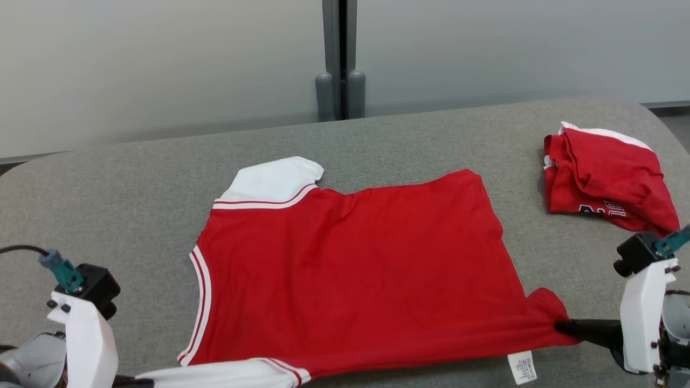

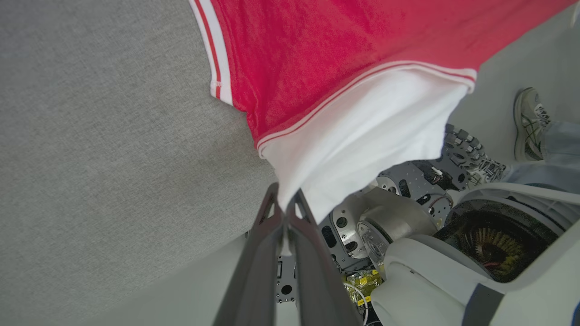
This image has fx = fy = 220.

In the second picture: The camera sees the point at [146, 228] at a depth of 0.20 m.
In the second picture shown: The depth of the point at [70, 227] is 0.18 m.
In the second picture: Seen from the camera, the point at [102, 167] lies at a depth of 0.18 m.
